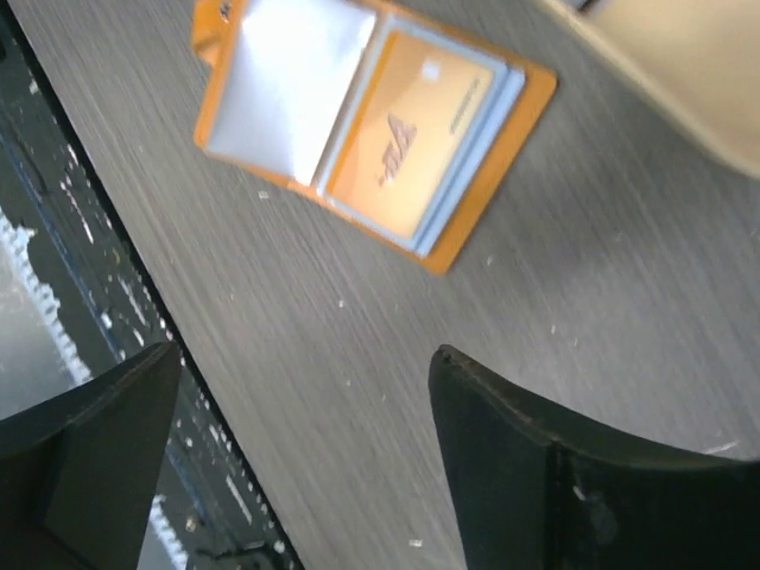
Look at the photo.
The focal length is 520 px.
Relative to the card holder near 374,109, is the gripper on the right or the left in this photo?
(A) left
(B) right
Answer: A
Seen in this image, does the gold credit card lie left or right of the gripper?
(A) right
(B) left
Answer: A
